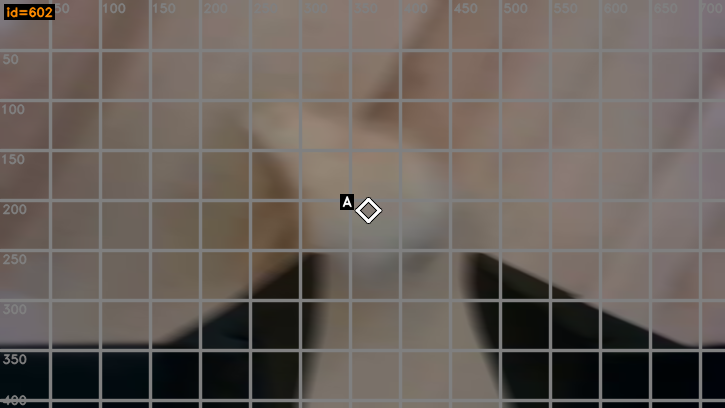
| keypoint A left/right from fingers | 0.9 centimetres to the left |
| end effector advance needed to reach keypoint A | 2.2 centimetres |
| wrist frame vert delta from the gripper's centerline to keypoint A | 1.1 centimetres up |
